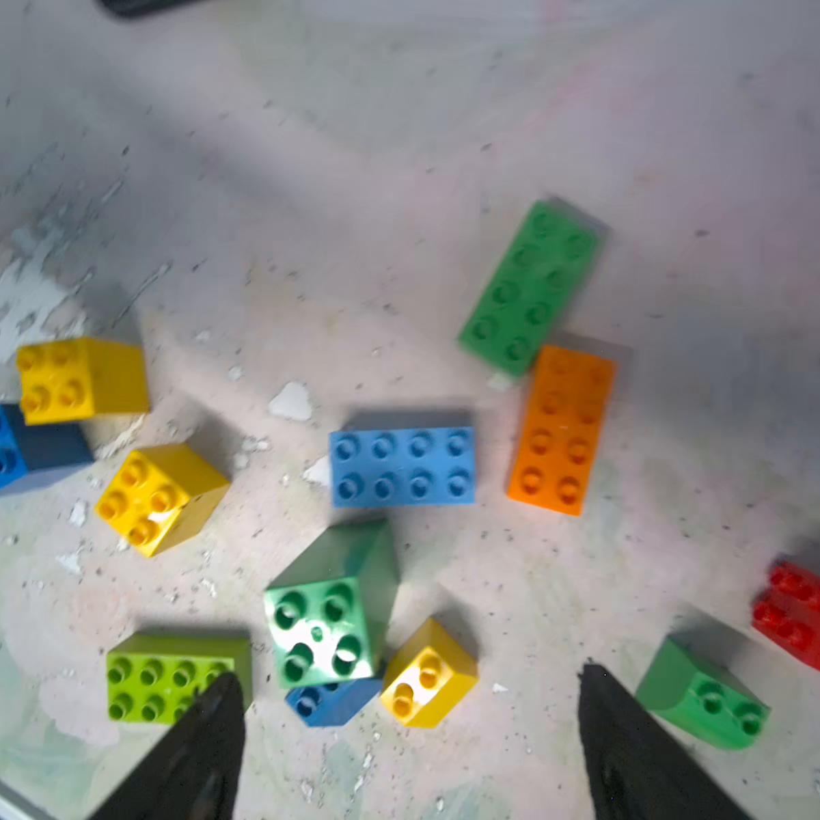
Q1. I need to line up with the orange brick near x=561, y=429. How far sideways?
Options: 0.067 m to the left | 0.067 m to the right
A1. 0.067 m to the right

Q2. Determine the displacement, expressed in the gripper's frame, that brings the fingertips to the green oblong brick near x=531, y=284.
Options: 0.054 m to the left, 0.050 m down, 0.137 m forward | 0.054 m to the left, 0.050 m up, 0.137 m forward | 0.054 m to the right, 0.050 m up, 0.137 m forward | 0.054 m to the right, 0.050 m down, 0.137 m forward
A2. 0.054 m to the right, 0.050 m up, 0.137 m forward

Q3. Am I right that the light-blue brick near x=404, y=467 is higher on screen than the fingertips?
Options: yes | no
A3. yes

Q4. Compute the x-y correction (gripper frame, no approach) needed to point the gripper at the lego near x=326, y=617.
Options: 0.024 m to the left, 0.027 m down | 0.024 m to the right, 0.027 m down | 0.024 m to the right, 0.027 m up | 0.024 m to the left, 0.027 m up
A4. 0.024 m to the left, 0.027 m down

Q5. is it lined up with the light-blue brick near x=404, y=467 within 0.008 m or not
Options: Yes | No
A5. No

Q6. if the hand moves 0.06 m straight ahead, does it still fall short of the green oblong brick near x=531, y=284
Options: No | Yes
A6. Yes

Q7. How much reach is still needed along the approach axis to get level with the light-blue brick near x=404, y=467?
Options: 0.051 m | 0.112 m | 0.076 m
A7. 0.112 m

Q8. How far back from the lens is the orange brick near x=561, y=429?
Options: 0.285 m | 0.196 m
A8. 0.196 m

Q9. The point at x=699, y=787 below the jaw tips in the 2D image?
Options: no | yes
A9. yes

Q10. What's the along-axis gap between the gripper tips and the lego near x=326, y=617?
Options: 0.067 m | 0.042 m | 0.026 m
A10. 0.042 m

